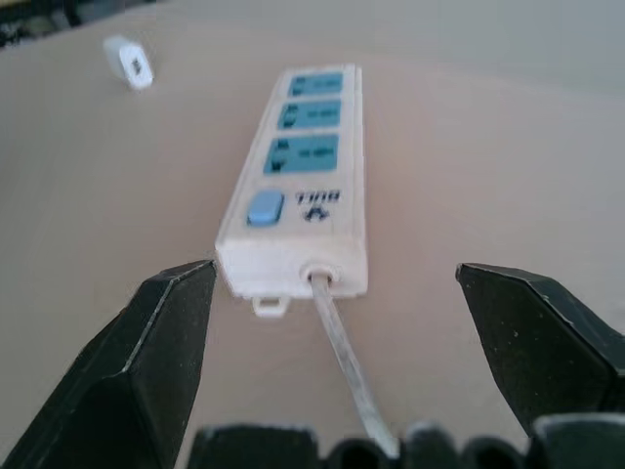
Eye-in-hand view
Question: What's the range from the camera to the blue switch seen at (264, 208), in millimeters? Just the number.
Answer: 159

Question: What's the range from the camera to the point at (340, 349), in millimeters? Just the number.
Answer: 150

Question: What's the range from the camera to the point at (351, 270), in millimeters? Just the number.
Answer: 158

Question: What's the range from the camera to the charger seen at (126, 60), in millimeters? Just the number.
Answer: 350

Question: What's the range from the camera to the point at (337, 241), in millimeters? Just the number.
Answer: 149

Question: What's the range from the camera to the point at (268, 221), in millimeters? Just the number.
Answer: 156

